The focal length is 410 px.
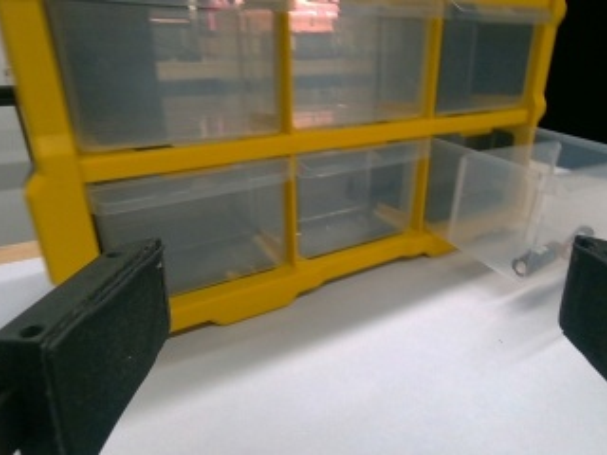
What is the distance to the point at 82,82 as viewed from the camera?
0.656ft

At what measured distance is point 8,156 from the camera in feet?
3.271

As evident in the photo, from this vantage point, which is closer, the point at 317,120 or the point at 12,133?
the point at 317,120

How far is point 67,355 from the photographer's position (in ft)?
0.204

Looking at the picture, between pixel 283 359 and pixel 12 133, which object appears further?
pixel 12 133

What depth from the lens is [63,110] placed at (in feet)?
0.613

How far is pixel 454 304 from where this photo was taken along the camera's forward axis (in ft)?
0.964

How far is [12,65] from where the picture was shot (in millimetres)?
177

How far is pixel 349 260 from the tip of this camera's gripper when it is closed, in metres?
0.209

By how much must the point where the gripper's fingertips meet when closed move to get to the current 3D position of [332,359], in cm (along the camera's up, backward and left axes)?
(-7.2, -13.4, -0.4)

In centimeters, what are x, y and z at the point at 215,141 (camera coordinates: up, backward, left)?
(5.0, -24.0, 5.1)

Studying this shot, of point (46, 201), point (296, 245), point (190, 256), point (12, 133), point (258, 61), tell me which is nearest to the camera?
point (46, 201)

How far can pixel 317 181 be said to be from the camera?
293 mm

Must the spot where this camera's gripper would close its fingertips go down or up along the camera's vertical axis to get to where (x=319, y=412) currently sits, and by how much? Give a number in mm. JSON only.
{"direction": "down", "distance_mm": 88}

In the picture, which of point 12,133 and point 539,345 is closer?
point 539,345

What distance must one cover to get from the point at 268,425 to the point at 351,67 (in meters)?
0.221

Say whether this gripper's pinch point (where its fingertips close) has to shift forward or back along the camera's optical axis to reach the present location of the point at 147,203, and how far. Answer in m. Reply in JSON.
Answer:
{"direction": "forward", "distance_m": 0.110}

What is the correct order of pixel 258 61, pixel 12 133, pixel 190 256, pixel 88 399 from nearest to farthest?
pixel 88 399 < pixel 258 61 < pixel 190 256 < pixel 12 133

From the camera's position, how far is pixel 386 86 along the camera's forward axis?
0.290 metres

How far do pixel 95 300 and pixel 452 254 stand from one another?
1.102 ft

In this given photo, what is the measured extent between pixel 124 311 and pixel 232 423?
0.502 feet

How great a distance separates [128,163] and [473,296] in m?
0.249

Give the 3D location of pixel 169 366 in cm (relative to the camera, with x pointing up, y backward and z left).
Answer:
(-8.2, -24.4, 7.8)

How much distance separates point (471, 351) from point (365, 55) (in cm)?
20.2

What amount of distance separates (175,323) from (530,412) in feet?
0.677

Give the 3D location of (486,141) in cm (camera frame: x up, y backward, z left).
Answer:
(8.0, -37.3, -16.9)

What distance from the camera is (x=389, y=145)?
0.989ft
